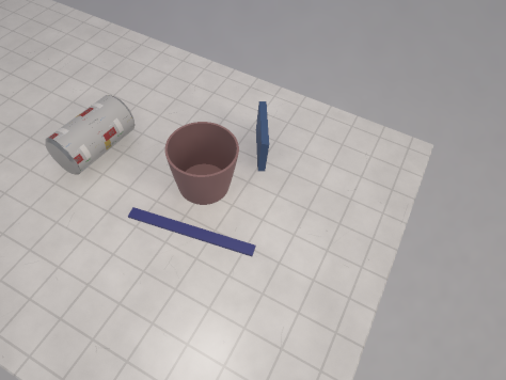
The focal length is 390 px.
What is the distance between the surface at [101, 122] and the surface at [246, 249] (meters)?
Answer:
0.280
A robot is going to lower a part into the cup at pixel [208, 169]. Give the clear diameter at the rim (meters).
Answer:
0.093
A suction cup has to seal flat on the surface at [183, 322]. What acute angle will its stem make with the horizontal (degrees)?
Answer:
90
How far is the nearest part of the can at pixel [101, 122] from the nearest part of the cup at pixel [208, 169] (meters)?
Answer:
0.100
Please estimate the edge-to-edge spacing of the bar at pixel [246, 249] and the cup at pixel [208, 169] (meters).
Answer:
0.037
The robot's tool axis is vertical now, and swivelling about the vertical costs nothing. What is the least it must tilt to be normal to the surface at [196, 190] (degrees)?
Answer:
82
